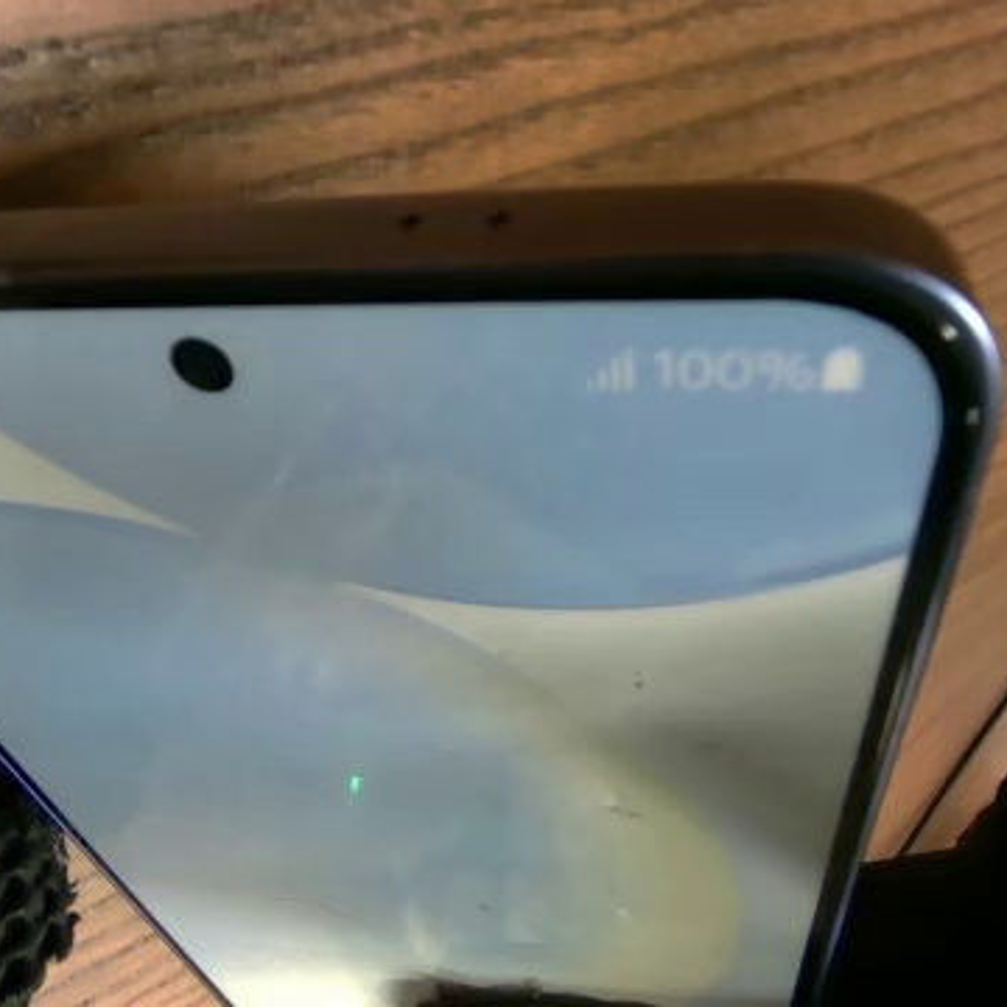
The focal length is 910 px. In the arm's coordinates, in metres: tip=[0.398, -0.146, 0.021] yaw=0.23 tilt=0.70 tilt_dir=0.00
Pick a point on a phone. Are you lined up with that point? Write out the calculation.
Phone: at (390, 521)
Where the gripper would land, going straight down: (491, 826)
Offset right in the picture ≈ -0.014 m
Offset up in the picture ≈ 0.050 m
Picture right, in the arm's axes = (cos(yaw), sin(yaw)) = (cos(0.23), sin(0.23)) = (0.974, 0.228)
Picture up, in the arm's axes = (-sin(yaw), cos(yaw)) = (-0.228, 0.974)
Move = offset right × picture right + offset up × picture up = -0.014 × (0.974, 0.228) + 0.050 × (-0.228, 0.974) = (-0.025, 0.046) m
New position = tip + move = (0.398, -0.146) + (-0.025, 0.046) = (0.373, -0.100) m
Distance to move = √((-0.025)² + 0.046²) = 0.052 m
Lined up (within 0.02 m)? 0.052 ≥ 0.02, so no
